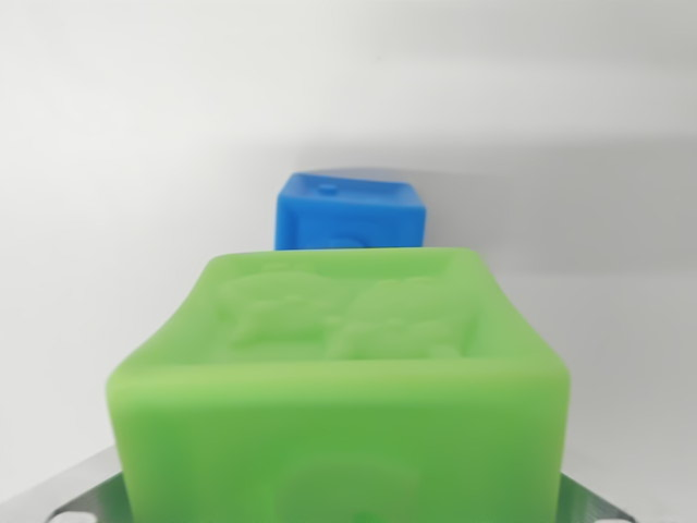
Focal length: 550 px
In camera coordinates, the spot at pixel (x=7, y=488) has a depth of twenty-nine centimetres.
The distance from the camera to the spot at pixel (x=638, y=321) is twenty-seven centimetres.
The picture puts the spot at pixel (x=635, y=343) at a depth of twenty-seven centimetres.
From the spot at pixel (x=84, y=187) to the spot at pixel (x=635, y=343) it is twenty-seven centimetres.
The vector from the spot at pixel (x=7, y=488) to the spot at pixel (x=225, y=195) has a length of twenty centimetres.
